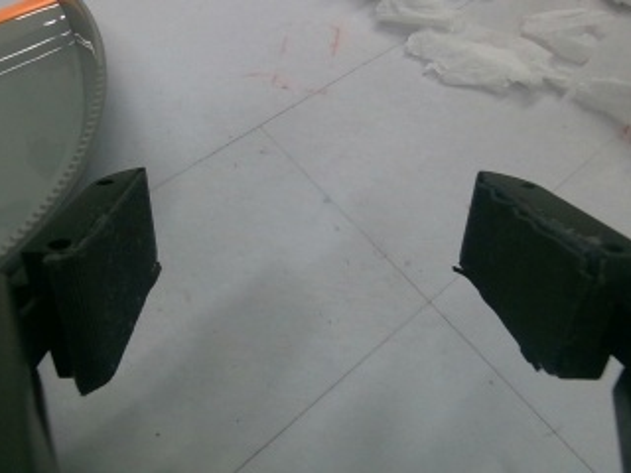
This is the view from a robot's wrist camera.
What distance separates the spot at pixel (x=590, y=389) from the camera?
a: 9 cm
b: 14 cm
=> b: 14 cm
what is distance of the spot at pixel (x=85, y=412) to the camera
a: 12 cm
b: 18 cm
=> a: 12 cm
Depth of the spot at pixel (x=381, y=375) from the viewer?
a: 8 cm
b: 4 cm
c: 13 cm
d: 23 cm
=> c: 13 cm
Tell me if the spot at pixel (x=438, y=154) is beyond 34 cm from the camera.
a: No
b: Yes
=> a: No
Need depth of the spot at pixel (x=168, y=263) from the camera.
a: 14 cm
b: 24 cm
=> a: 14 cm
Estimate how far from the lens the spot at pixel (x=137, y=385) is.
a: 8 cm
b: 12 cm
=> b: 12 cm
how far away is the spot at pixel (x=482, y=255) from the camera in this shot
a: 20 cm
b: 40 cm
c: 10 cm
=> c: 10 cm
